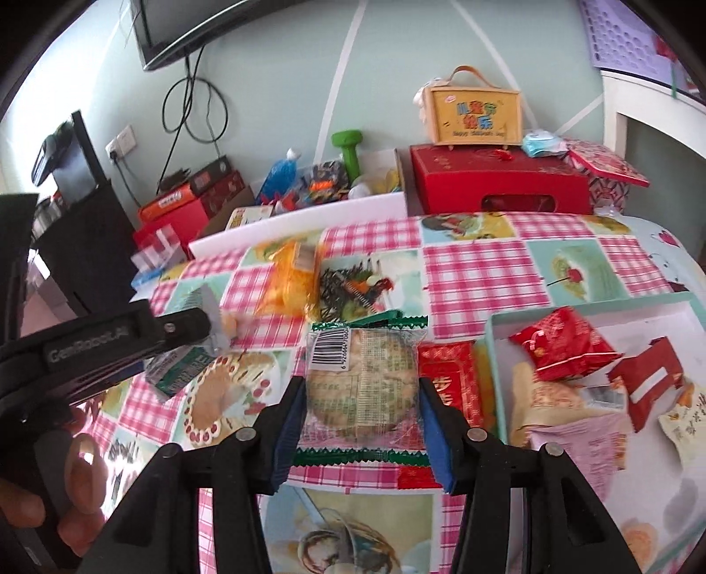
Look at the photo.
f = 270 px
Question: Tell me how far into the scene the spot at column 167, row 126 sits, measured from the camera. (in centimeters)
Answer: 49.5 cm

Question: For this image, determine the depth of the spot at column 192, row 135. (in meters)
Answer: 0.533 m

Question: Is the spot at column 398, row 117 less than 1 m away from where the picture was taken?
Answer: Yes

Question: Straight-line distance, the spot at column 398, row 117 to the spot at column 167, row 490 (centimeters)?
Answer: 69.9 cm

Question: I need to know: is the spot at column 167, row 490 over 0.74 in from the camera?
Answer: Yes

